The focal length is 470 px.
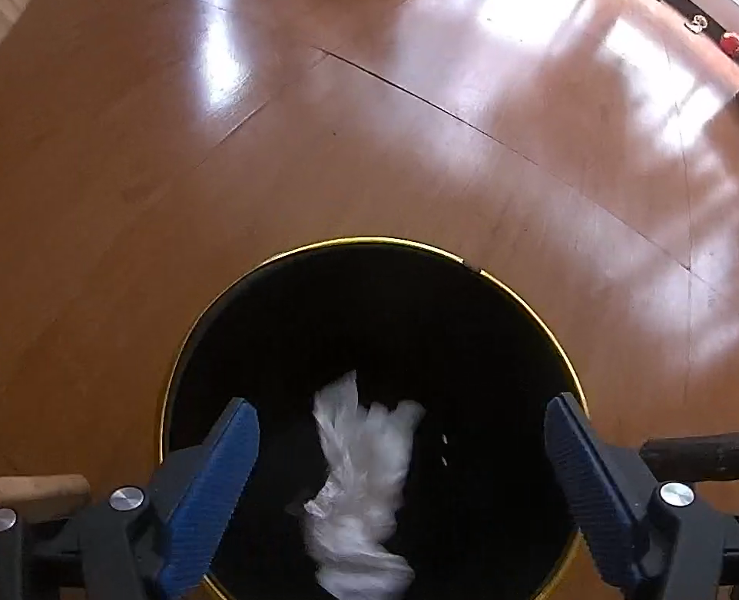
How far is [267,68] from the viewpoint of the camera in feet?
2.345

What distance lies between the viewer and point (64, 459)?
15.24 inches

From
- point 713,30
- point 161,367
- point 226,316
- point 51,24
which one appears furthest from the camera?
point 713,30

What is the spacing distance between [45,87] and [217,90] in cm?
31.6

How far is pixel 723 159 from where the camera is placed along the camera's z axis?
1.062 meters

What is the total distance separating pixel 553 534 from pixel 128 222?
0.550m

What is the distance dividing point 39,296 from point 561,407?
1.829ft

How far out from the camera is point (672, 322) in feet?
2.217

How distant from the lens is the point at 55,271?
0.473 metres

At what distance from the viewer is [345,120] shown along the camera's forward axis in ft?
2.275

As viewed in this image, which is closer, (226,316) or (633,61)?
(226,316)

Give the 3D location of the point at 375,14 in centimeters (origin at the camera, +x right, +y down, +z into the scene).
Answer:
(0.5, -61.6, 88.6)

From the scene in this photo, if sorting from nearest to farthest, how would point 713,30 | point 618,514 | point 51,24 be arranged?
point 618,514 → point 51,24 → point 713,30

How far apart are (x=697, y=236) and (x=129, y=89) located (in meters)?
1.118

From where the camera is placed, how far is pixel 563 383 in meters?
0.274

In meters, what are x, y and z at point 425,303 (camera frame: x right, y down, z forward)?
(0.038, 0.003, 0.318)

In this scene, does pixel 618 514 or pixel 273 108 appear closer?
pixel 618 514

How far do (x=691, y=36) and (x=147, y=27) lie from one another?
2.423 m

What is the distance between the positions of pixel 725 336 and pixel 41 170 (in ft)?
3.847

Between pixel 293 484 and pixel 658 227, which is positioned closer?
pixel 293 484

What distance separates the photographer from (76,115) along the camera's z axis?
1.905 feet

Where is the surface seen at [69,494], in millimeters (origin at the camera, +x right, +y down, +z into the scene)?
(-277, 180, 341)

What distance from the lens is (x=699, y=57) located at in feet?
5.022
